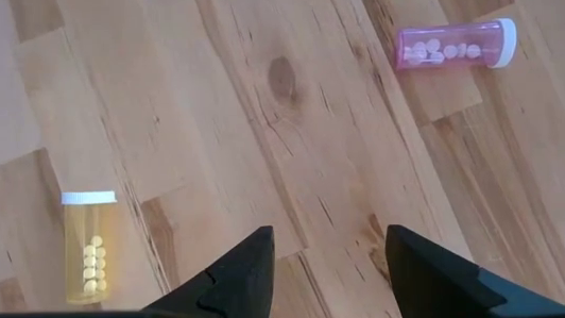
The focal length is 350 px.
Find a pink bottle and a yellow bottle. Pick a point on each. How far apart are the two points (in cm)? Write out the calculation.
Pink bottle: at (456, 44), depth ≈ 20.7 cm
Yellow bottle: at (90, 249), depth ≈ 20.5 cm
Gap across the image ≈ 25.3 cm
Depth gap = 20.7 - 20.5 = 0.2 cm
Straight-line distance = √(gap across the image² + depth gap²) = √(25.3² + 0.2²) = 25.3 cm
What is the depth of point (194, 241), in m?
0.209
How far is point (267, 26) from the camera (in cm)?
21.5
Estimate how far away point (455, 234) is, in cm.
20.6
